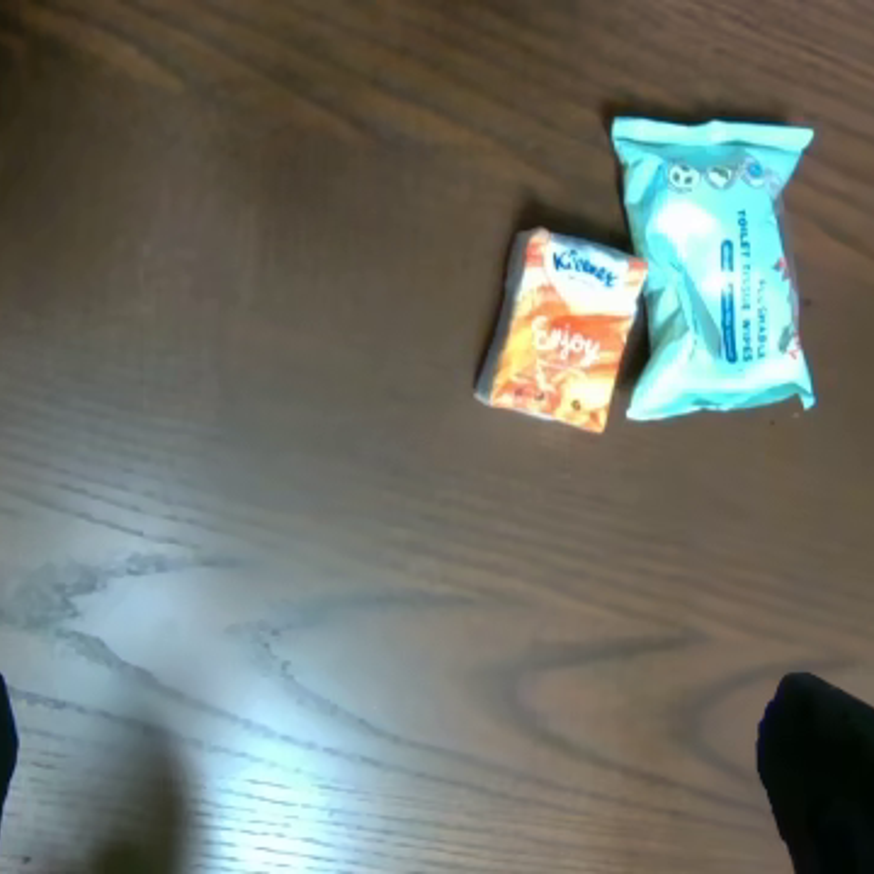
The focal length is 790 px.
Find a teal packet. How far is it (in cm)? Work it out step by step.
Pixel: (707, 173)
Opposite edges: (712, 121), (715, 408)
Size in pixels = sqrt((715 - 712)**2 + (408 - 121)**2) = 287 px
Physical size ~ 11.8 cm
Depth = focal length * physical size / size in pixels = 790 * 11.8 / 287 = 32.5 cm
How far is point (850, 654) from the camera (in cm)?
38.9
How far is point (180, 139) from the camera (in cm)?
31.0
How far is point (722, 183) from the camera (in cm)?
31.0
